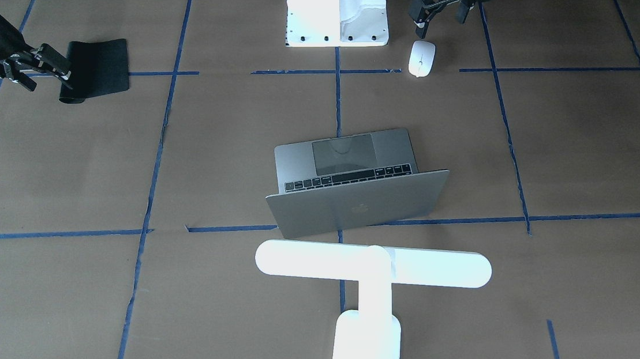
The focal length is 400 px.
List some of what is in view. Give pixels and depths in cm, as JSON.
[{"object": "black mouse pad", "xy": [97, 68], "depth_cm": 96.8}, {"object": "white desk lamp", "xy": [366, 339], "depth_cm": 42.3}]
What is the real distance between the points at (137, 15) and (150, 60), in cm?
16.8
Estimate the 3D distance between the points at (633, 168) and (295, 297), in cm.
81.3
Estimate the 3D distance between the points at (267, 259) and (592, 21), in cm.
112.6
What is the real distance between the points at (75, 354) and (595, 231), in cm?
104.3
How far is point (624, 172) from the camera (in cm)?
92.0
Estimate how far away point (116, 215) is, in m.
0.822
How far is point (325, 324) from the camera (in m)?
0.755
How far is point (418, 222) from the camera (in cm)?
84.5
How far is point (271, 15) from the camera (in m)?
1.065
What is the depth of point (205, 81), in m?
0.967
